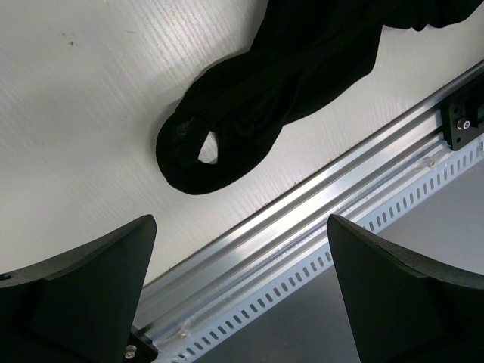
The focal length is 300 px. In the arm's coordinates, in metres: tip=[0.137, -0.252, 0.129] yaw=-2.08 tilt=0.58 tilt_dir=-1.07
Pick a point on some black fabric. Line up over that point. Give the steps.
Black fabric: pixel (313, 47)
Where the gripper would land: (195, 153)
Error right in the picture ≈ 0.075 m
Error up in the picture ≈ 0.083 m
Picture right, in the arm's axes = (cos(yaw), sin(yaw)) = (cos(-2.08), sin(-2.08)) = (-0.487, -0.873)
Picture up, in the arm's axes = (-sin(yaw), cos(yaw)) = (0.873, -0.487)
Move = error right × picture right + error up × picture up = 0.075 × (-0.487, -0.873) + 0.083 × (0.873, -0.487) = (0.036, -0.106) m
Target = tip + move = (0.137, -0.252) + (0.036, -0.106) = (0.173, -0.358) m
Length of the move = √(0.036² + (-0.106)²) = 0.112 m
Lined up before the move (within 0.02 m)? 0.112 ≥ 0.02, so no
